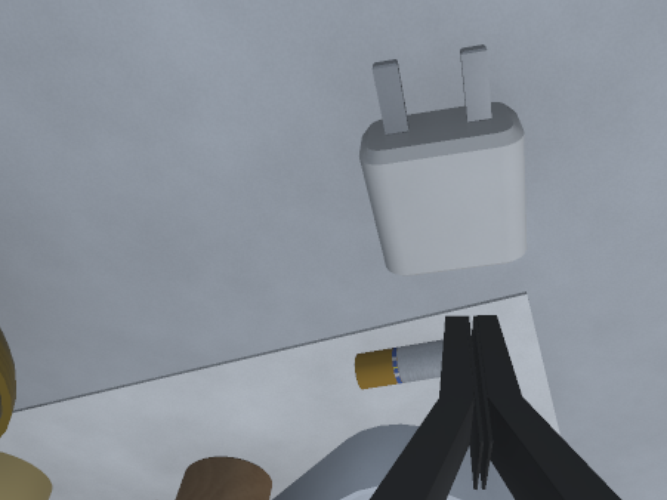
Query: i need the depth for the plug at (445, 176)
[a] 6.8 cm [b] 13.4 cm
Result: [b] 13.4 cm
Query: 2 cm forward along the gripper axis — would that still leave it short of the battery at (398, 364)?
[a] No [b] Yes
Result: [b] Yes
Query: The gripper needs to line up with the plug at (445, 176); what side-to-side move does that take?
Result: 0.3 cm left
